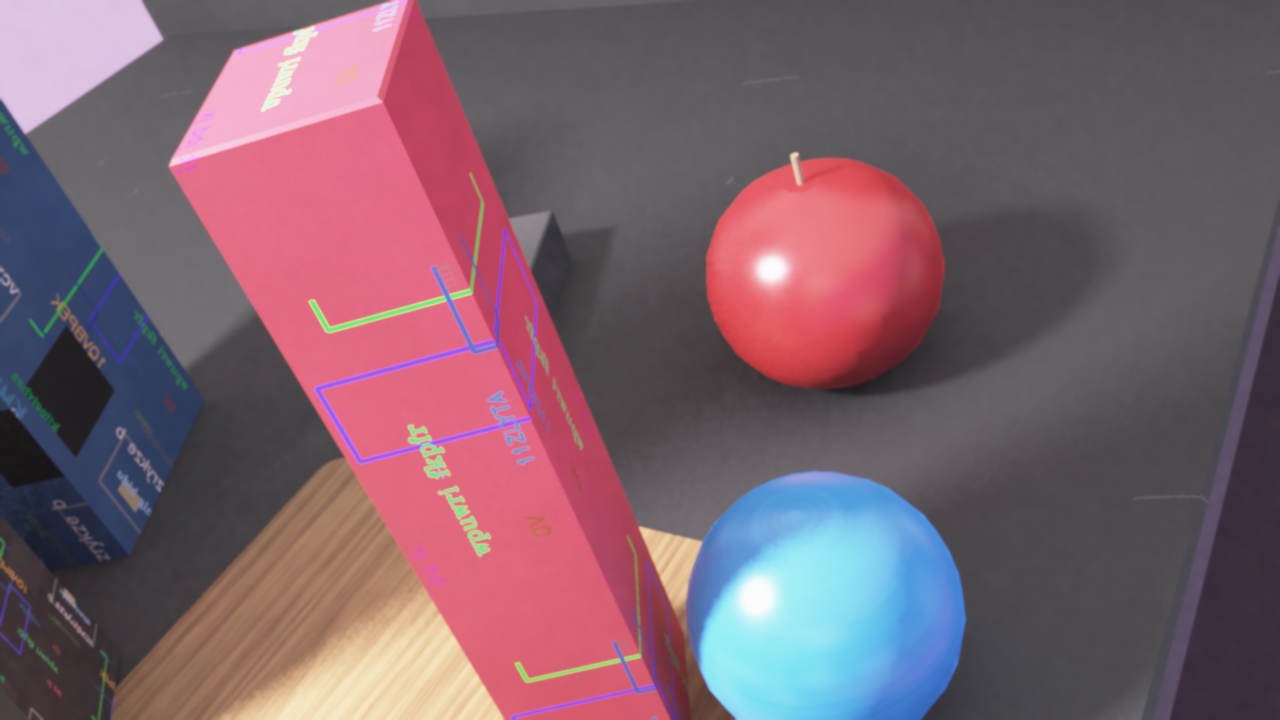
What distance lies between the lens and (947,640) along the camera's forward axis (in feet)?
0.884

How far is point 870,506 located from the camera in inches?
10.80

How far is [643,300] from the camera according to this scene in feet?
1.579

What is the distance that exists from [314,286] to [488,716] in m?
0.172

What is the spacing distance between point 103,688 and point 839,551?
0.255 meters

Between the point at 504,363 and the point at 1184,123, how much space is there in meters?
0.353

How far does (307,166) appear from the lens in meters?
0.197

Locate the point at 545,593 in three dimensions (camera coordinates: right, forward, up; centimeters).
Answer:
(-2.1, 26.2, -5.1)

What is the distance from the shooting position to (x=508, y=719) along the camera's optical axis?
28.8cm

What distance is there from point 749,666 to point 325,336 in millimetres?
119

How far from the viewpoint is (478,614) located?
265 mm

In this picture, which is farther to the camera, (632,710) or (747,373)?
(747,373)

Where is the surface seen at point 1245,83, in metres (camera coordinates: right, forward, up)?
(0.240, 0.476, 0.110)

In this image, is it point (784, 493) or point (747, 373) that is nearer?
point (784, 493)

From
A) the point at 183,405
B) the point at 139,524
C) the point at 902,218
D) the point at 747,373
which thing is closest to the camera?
the point at 902,218

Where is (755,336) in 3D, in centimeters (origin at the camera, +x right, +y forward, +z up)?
(3.6, 37.6, 0.7)

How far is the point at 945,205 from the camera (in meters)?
0.471

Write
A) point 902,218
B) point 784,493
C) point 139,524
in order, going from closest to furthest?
point 784,493 → point 902,218 → point 139,524

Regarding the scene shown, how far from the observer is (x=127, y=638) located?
0.413 meters

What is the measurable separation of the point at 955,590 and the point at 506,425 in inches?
4.52

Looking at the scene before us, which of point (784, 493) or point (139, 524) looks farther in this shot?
point (139, 524)

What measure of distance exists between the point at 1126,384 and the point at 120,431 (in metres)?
0.360

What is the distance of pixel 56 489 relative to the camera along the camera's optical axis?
42.7 cm
